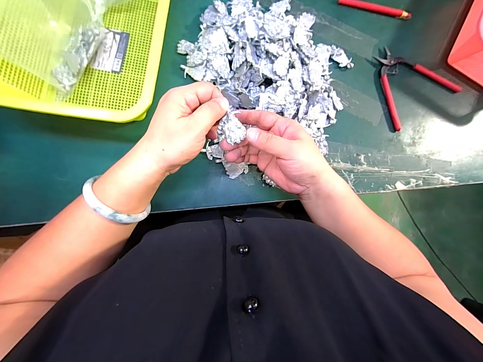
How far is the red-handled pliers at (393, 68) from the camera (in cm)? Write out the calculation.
Edge pixels: (394, 130), (460, 86)
Actual size parallel to the image plane ≈ 14.4 cm
Size in pixels = √((460 − 394)² + (130 − 86)²) = 79 px
Focal length ≈ 210 px
Distance = focal length × actual size ÷ size in pixels = 210 × 14.4 ÷ 79 = 38.3 cm
